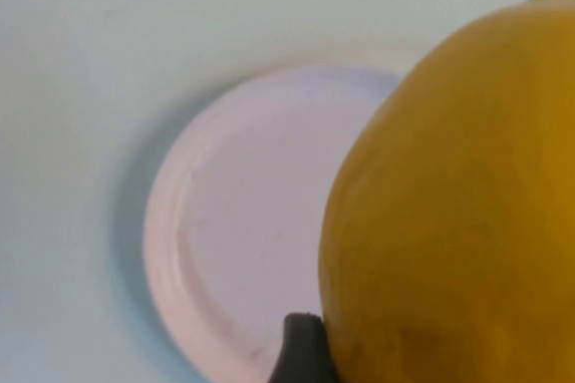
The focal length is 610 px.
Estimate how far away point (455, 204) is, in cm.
7.9
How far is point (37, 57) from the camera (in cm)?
32.9
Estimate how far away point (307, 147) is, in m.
0.313
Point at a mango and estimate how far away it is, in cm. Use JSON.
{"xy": [456, 246], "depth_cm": 7.8}
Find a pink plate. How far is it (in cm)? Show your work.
Location: (224, 246)
Edge pixels: (195, 367), (297, 67)
Size in the image = √((297 − 195)² + (367 − 67)²) = 317 px
Actual size ≈ 16.1 cm
Depth = focal length × actual size / size in the image = 610 × 16.1 / 317 = 31.0 cm
